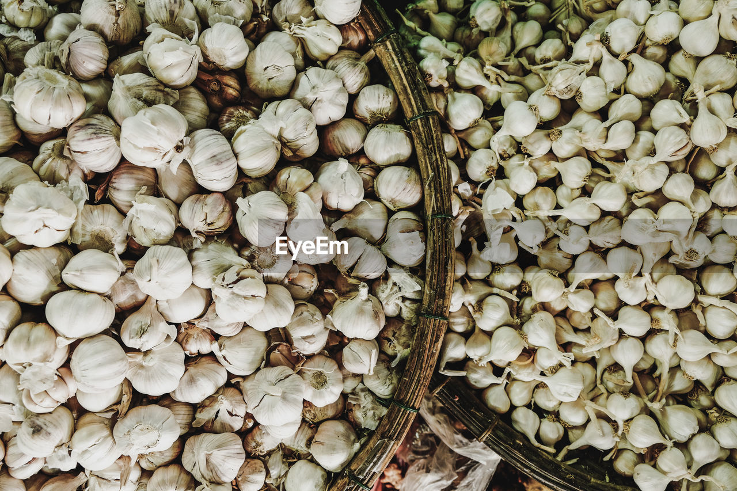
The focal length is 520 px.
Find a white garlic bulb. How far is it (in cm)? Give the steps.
Pixel: (145, 430)
Edges: (115, 438), (176, 422)
Size in pixels = √((176 - 115)² + (438 - 422)²) = 63 px
Actual size ≈ 4.6 cm
Distance from the camera = focal length · actual size / size in pixels = 520 · 4.6 / 63 = 38.0 cm
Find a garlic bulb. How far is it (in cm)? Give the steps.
Pixel: (137, 95)
Edges: (107, 101), (176, 91)
Size in pixels = √((176 - 107)² + (101 - 91)²) = 70 px
Actual size ≈ 5.0 cm
Distance from the camera = focal length · actual size / size in pixels = 520 · 5.0 / 70 = 37.1 cm
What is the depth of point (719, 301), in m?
0.435
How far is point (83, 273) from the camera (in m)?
0.353
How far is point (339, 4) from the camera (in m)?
0.422
